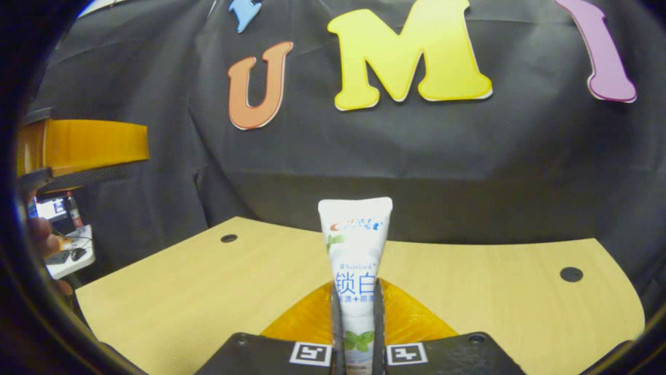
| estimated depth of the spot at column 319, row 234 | 56.6 cm |
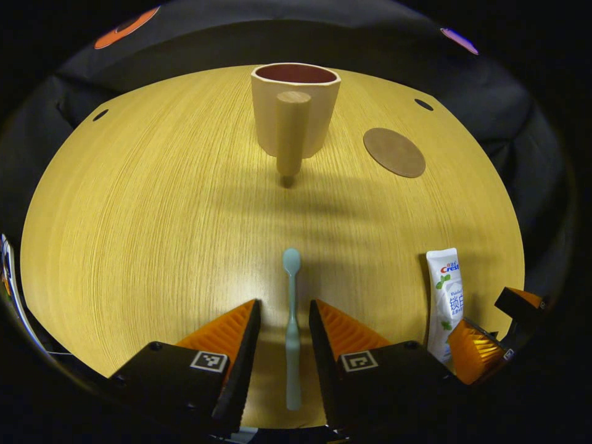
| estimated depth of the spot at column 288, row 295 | 14.3 cm |
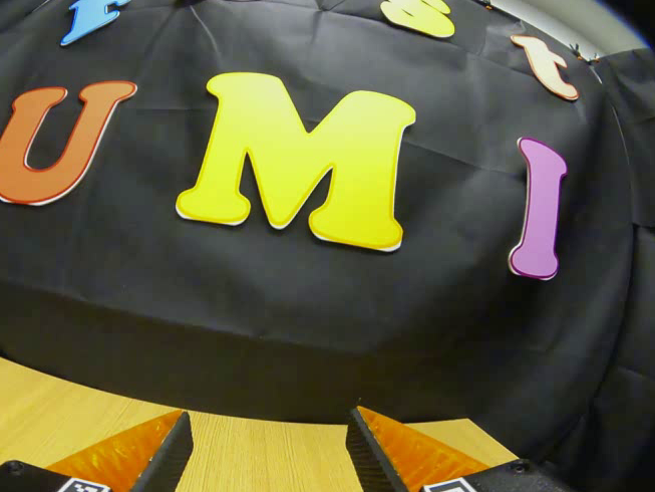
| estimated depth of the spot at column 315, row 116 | 52.8 cm |
